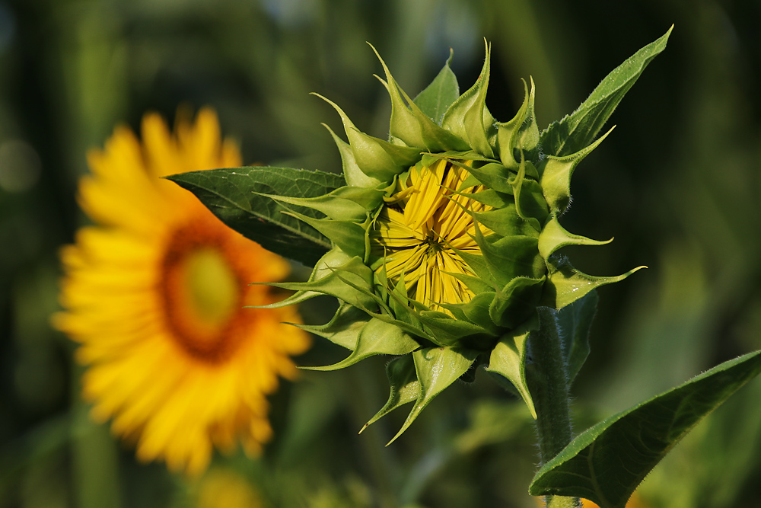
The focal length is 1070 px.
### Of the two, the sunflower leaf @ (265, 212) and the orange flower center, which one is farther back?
orange flower center

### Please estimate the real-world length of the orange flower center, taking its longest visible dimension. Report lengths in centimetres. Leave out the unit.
7.9

